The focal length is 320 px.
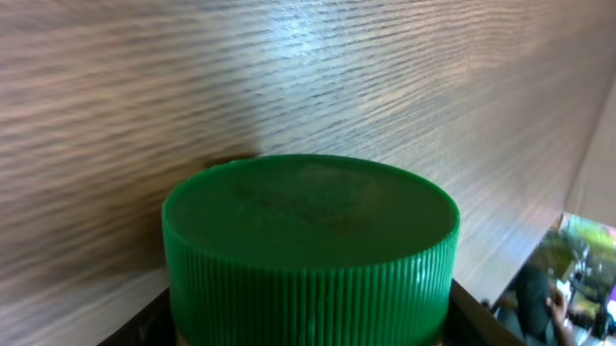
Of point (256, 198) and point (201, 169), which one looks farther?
point (201, 169)

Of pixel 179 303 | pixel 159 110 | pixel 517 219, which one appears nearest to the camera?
pixel 179 303

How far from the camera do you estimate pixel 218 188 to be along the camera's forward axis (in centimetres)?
7.8

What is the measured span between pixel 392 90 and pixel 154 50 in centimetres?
10.4

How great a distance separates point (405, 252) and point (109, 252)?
0.266ft

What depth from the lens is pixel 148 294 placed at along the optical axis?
0.335 feet

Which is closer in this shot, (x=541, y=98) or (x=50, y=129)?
(x=50, y=129)

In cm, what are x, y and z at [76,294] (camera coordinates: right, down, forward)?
(-6.3, 3.3, 8.8)

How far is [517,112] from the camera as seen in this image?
10.68 inches

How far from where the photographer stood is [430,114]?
17.9cm

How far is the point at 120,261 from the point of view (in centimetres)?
9.3

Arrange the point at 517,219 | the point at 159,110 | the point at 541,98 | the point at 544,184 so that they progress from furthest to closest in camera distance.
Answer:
1. the point at 544,184
2. the point at 517,219
3. the point at 541,98
4. the point at 159,110

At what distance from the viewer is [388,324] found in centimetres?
5.3

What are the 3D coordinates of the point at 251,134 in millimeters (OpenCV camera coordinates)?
(-19, -13, 108)

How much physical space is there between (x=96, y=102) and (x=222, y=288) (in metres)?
0.056

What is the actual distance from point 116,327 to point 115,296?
0.012 m

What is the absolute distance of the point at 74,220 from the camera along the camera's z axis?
0.269 ft

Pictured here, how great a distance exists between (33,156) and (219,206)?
4.5 cm

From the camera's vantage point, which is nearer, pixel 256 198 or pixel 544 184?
pixel 256 198

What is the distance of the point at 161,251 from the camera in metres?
0.100

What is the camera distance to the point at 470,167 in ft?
0.797

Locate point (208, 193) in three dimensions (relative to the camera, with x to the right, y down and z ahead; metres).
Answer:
(-0.023, 0.005, 0.075)

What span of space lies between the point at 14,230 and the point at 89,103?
0.034 meters
